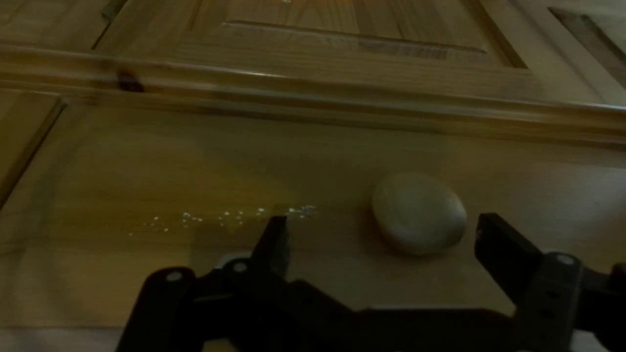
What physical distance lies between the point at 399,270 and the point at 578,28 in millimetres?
358

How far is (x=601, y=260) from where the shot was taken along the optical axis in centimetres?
19.7

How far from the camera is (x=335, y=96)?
0.770 ft

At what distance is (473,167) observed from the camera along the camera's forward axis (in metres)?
0.231

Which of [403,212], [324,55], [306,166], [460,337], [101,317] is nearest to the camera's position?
[460,337]

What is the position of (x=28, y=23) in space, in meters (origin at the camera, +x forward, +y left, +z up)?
(0.247, 0.198, 0.106)

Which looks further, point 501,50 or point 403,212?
point 501,50

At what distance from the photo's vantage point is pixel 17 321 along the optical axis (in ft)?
0.456

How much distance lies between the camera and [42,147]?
0.194 m

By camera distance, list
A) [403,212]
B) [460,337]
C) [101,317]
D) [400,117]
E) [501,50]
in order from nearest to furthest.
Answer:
[460,337], [101,317], [403,212], [400,117], [501,50]

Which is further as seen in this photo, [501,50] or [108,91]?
[501,50]

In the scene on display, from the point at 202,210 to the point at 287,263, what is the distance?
0.053 meters

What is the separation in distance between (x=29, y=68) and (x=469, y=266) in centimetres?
27.2

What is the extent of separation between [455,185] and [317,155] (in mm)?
86

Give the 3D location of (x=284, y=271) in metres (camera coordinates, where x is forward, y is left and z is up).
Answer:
(0.159, 0.014, -0.041)

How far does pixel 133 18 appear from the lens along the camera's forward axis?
0.273 metres

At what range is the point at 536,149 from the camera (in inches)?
9.88

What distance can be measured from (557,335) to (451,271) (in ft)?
0.352

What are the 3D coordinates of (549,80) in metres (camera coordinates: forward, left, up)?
(0.292, -0.190, 0.079)

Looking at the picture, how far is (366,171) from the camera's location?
217 millimetres

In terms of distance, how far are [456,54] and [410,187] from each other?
17.6cm

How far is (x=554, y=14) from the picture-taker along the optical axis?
383 millimetres
